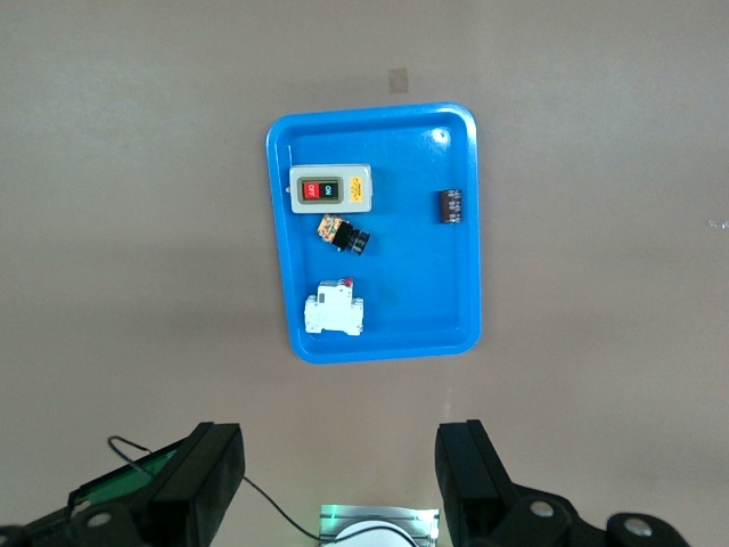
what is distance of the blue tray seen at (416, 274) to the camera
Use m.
approx. 0.619 m

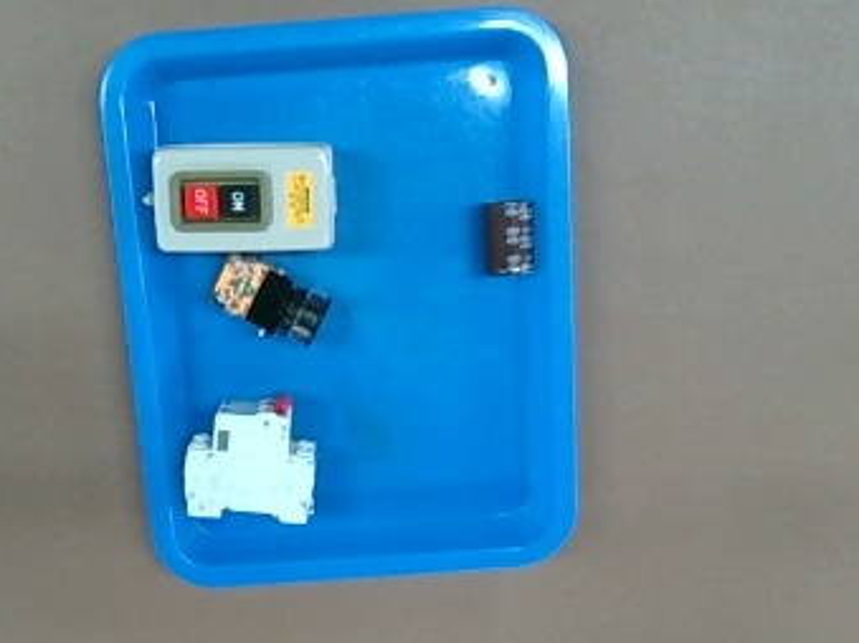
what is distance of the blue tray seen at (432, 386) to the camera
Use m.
approx. 0.620 m

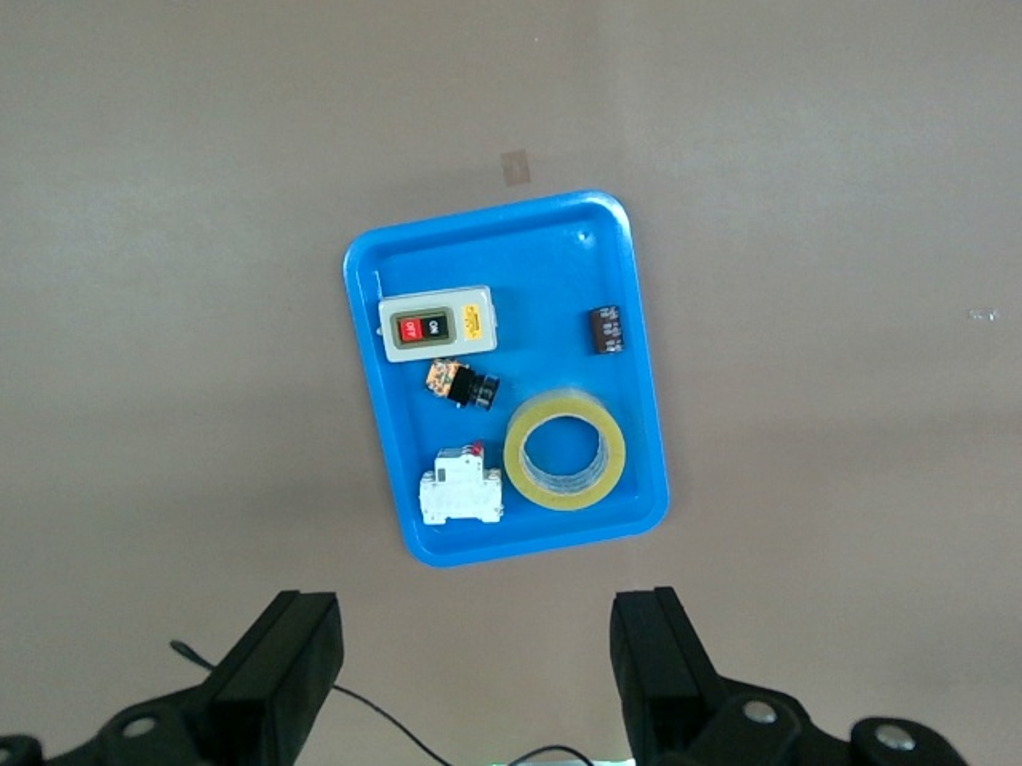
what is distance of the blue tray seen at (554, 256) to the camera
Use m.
approx. 0.588 m

